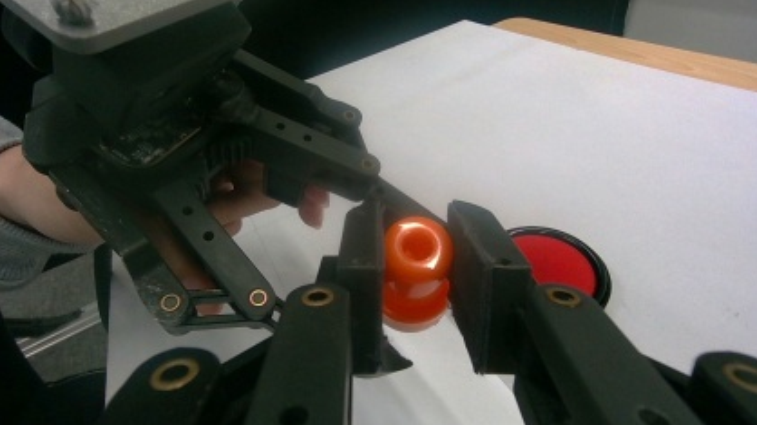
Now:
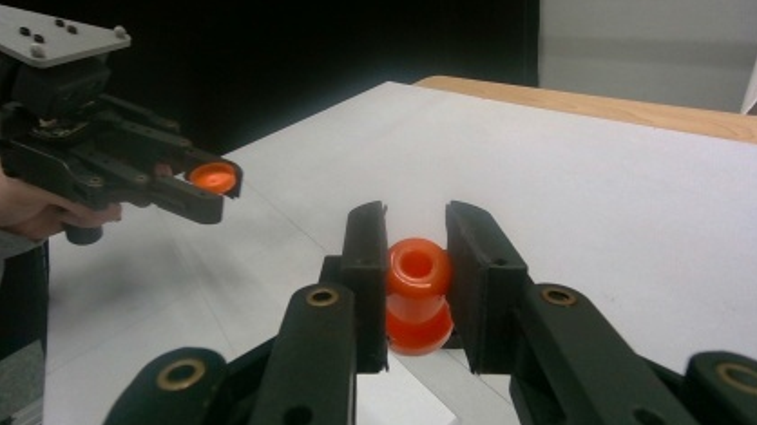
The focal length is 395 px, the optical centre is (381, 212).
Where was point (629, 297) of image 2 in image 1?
out of view
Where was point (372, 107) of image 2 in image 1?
[446, 48]
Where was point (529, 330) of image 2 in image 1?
on the gripper
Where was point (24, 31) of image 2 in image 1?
out of view
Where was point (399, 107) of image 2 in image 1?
[477, 51]
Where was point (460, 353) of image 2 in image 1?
hidden
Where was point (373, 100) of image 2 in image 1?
[448, 40]
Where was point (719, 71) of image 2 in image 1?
out of view
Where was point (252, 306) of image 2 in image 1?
[312, 258]
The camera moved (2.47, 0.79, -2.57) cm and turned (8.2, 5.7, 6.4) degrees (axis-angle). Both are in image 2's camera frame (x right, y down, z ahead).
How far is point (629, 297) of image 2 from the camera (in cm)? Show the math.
Match in image 1: out of view, so can't triangulate
Estimated depth ~ 21.7 cm
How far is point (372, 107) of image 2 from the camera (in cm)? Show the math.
Match in image 1: (446, 48)
Lens distortion: small
Without the rotation = (446, 48) rotated by (-8.2, -5.7, -6.4) degrees = (390, 108)
Shift in x = 390 - 372 = 18 px
Pixels from centre = 390 - 381 = 9 px
Depth = (focal length * move right - pixels from centre * move ahead) / shift = (395 * 2.47 - 9 * (-2.57)) / 18 = (975.65 - (-23.13)) / 18 = 998.78 / 18 = 55.5 cm
